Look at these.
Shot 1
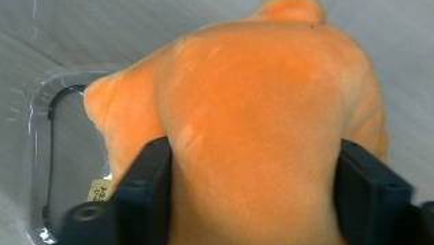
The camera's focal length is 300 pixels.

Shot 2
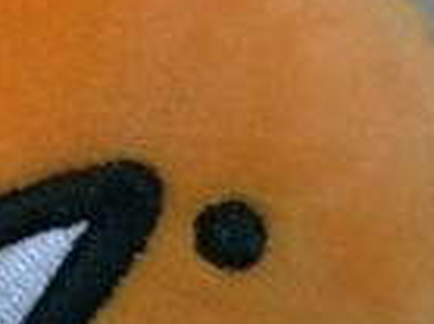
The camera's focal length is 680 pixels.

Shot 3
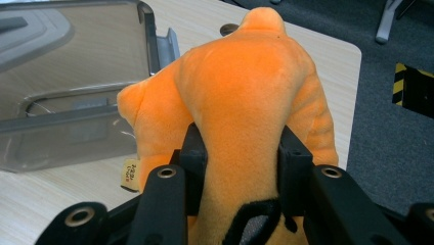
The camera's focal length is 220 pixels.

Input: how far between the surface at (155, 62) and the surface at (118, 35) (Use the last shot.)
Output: About 12.1 centimeters
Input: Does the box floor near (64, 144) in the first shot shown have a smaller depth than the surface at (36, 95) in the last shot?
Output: Yes
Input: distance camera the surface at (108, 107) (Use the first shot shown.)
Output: About 11.8 centimeters
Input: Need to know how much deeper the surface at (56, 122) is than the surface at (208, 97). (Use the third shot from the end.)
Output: About 11.1 centimeters
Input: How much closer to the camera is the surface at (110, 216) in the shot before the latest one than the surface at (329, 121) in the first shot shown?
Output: 2.2 centimeters
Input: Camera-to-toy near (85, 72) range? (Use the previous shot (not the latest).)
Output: About 7.2 centimeters
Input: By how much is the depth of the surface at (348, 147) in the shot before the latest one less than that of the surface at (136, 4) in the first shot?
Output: 13.5 centimeters
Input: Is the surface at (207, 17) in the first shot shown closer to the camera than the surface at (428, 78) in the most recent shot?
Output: Yes
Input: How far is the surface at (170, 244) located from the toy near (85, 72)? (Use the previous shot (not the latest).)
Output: About 2.0 centimeters
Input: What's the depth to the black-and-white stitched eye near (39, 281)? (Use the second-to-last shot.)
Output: About 6.7 centimeters
